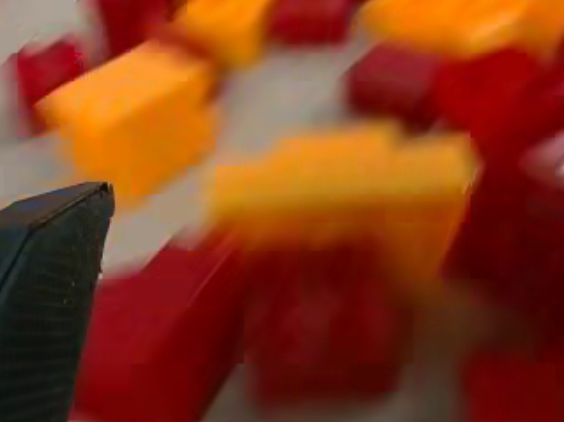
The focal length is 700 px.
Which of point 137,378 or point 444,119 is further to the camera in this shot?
point 444,119

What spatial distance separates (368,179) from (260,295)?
35 mm

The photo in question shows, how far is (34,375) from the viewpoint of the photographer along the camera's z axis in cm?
7.4

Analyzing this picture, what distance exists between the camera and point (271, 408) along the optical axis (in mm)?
155

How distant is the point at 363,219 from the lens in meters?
0.15

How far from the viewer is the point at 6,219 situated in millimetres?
78

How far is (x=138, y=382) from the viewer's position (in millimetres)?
135

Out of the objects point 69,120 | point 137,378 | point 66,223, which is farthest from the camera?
point 69,120

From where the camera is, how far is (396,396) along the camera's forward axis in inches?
6.09

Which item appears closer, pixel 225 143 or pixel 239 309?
pixel 239 309

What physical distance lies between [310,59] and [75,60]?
0.281 feet

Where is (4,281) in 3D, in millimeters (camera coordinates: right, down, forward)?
(-27, 7, 68)

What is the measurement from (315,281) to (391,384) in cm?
2.8

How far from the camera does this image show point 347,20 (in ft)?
0.87

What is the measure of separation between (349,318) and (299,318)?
0.01m

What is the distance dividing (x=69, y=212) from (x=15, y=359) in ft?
0.07

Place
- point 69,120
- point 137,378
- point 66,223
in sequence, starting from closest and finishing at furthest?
point 66,223, point 137,378, point 69,120

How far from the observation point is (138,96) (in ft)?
0.66

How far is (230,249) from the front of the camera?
0.508 ft

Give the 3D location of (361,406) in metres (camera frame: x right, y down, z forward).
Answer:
(0.017, 0.042, 0.154)

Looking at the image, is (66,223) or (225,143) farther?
(225,143)

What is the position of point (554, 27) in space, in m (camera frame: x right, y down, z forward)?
(0.093, -0.063, 0.231)

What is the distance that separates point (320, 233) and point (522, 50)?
3.98 inches
